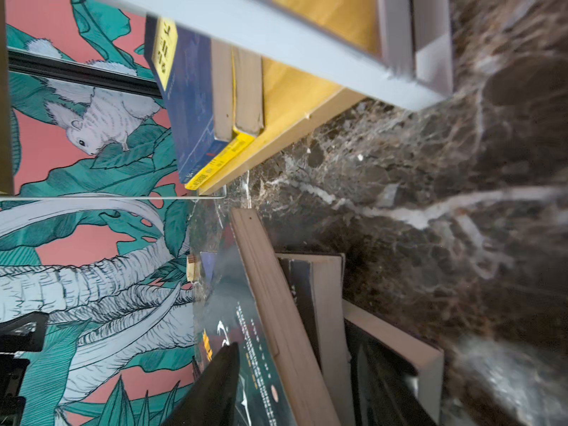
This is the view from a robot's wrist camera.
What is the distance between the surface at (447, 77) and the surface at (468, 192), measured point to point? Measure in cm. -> 3.7 centimetres
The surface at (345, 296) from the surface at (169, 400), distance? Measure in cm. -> 78.7 centimetres
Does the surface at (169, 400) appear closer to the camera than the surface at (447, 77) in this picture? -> nope
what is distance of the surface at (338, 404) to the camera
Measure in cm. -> 9.6 centimetres
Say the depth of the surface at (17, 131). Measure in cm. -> 57.3 centimetres
